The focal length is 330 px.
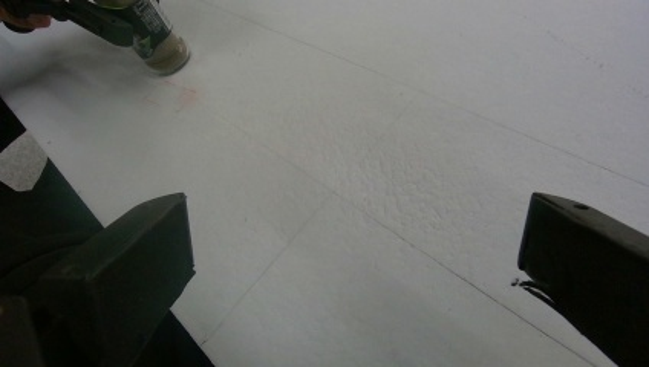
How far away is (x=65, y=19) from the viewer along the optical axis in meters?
0.24

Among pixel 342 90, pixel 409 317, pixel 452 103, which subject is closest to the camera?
pixel 409 317

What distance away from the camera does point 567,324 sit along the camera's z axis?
5.73 inches

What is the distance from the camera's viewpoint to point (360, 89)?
23.5 cm

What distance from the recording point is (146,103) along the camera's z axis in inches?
10.82

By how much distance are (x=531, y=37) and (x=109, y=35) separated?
301 mm

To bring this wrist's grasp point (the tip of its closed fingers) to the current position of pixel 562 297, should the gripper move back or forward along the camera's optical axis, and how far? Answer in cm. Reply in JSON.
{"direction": "back", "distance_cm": 3.2}

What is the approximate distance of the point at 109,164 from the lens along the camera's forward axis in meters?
0.25

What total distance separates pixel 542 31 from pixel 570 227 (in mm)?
213

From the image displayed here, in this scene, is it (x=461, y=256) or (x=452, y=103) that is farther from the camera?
(x=452, y=103)

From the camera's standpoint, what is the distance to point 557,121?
0.19 metres

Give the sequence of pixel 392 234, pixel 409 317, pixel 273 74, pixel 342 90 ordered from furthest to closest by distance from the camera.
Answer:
1. pixel 273 74
2. pixel 342 90
3. pixel 392 234
4. pixel 409 317

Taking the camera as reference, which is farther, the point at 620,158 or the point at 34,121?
the point at 34,121

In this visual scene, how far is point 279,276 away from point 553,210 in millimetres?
137

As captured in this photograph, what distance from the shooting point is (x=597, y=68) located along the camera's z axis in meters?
0.21

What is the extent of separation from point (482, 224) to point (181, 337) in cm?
17.0

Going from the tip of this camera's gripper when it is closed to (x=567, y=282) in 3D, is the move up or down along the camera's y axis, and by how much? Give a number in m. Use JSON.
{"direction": "down", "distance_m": 0.017}

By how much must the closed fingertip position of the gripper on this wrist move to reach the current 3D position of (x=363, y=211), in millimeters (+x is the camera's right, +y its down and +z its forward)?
(14, 10, 78)

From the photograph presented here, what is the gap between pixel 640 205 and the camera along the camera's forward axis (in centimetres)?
16.3

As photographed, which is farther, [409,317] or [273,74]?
[273,74]

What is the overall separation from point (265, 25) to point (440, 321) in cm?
26.9

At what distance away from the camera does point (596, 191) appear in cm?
17.0

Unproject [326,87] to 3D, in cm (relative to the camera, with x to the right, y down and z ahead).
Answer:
(0.2, -6.9, 24.2)

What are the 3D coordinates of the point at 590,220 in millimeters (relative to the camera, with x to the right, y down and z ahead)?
(60, 9, 74)

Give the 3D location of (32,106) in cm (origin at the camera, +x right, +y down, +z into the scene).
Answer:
(-26.7, -7.1, 30.3)

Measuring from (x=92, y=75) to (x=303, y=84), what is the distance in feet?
0.70

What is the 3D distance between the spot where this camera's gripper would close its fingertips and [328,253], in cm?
7.7
